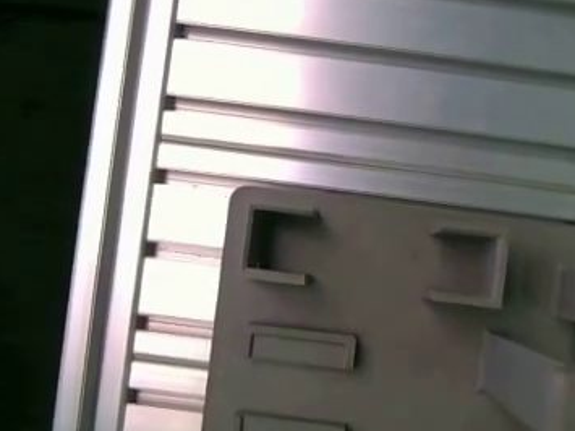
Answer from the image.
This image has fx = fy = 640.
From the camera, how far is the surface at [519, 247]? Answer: Its depth is about 13.1 in.
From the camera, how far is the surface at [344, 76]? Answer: Its depth is about 13.9 in.
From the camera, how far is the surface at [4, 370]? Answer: Its depth is about 46.8 in.
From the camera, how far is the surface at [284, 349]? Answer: Its depth is about 12.9 in.
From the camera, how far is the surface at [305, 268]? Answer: Its depth is about 13.4 in.
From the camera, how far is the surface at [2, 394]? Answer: Its depth is about 46.6 in.
